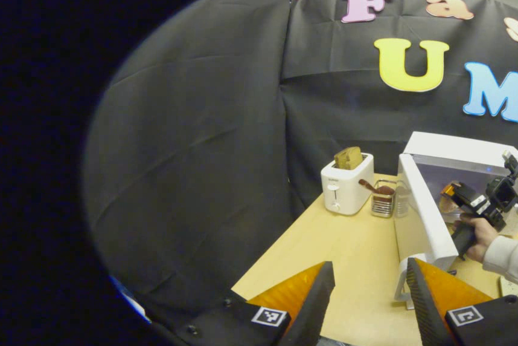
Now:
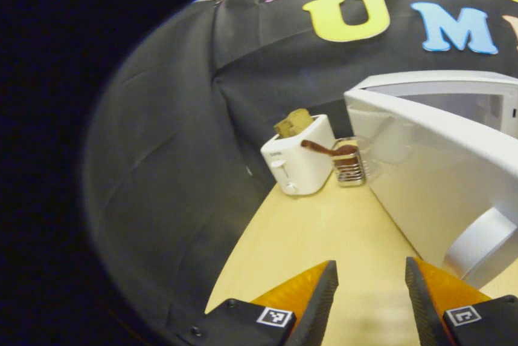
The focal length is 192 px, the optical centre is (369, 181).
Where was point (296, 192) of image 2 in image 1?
[338, 210]
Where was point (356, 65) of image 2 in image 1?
[404, 113]
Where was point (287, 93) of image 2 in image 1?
[340, 121]
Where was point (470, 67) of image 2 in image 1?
[495, 137]
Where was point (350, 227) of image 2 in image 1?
[374, 245]
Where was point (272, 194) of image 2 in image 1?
[314, 205]
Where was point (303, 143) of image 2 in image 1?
[360, 181]
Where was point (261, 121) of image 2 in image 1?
[313, 139]
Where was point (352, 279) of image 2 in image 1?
[370, 279]
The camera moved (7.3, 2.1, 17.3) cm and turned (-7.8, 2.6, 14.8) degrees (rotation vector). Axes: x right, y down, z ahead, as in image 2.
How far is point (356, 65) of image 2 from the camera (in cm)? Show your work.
Match in image 1: (404, 113)
Lens distortion: too large to triangulate
Estimated depth: about 64.6 cm
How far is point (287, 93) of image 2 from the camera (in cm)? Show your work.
Match in image 1: (340, 121)
Lens distortion: too large to triangulate
Estimated depth: about 68.7 cm
